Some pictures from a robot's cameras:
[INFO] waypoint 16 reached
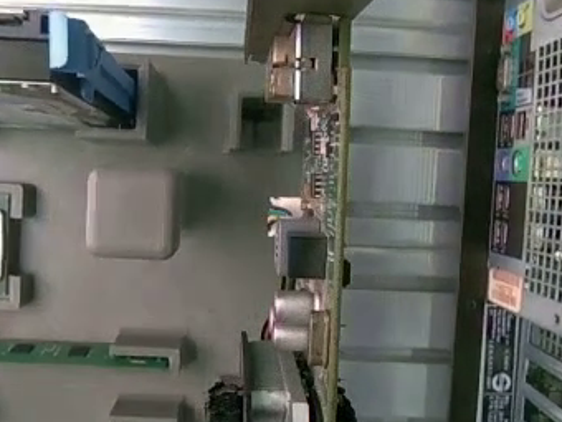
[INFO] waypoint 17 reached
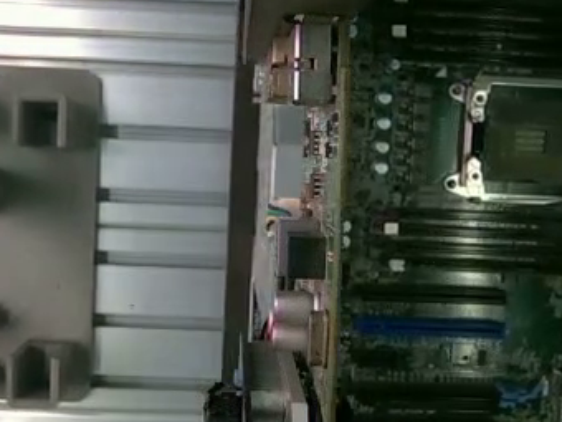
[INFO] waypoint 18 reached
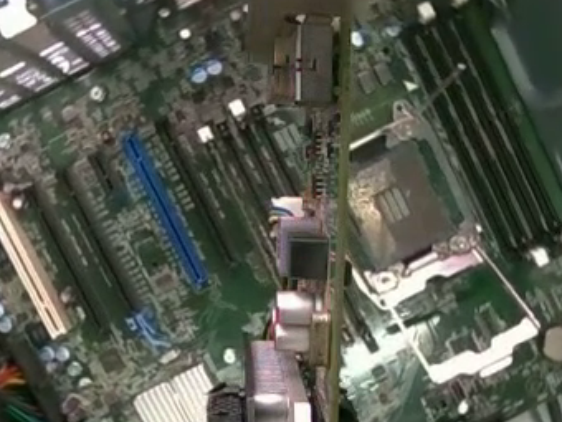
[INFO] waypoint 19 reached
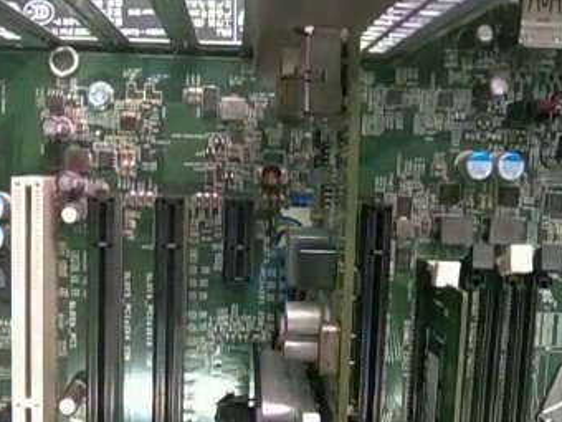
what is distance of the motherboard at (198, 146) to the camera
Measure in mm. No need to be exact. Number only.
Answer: 197
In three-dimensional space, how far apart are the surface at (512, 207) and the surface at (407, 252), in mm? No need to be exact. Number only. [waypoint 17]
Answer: 70
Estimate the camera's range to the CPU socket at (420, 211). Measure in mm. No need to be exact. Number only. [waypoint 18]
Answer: 370
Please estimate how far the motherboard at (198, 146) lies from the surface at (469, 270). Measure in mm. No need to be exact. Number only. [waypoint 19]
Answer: 87
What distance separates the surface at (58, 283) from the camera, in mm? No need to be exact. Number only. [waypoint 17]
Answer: 399
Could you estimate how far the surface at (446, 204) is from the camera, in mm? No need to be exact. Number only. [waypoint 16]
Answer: 359
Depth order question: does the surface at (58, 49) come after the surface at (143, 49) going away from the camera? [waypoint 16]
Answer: no
